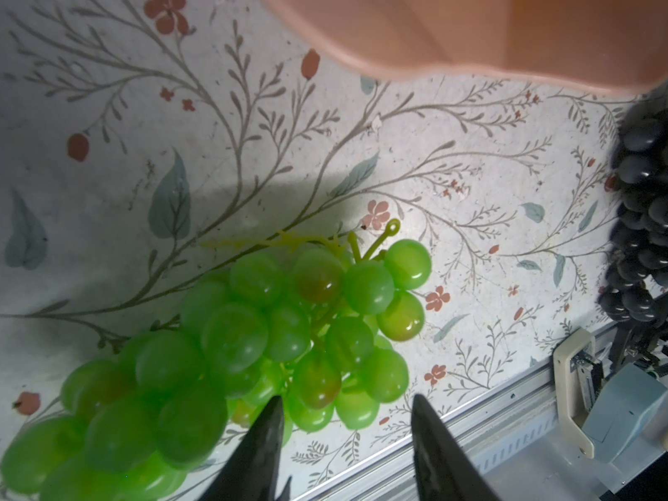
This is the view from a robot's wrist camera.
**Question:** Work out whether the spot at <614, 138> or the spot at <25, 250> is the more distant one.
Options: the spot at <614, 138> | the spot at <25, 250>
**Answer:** the spot at <614, 138>

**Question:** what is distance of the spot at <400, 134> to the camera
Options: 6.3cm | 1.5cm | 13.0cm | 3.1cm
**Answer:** 13.0cm

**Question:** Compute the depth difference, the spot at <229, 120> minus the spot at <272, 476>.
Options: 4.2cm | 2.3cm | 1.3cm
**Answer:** 2.3cm

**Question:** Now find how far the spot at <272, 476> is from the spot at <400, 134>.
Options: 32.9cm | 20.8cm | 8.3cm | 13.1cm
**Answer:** 13.1cm

